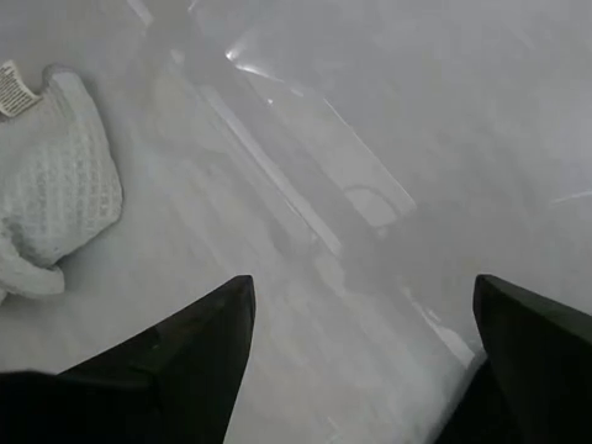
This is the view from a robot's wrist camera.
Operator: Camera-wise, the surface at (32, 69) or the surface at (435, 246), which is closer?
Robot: surface at (435, 246)
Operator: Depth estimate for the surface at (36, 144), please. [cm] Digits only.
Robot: 25.3
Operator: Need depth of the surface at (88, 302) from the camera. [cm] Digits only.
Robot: 28.1
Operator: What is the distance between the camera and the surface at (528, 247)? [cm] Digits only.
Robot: 19.1
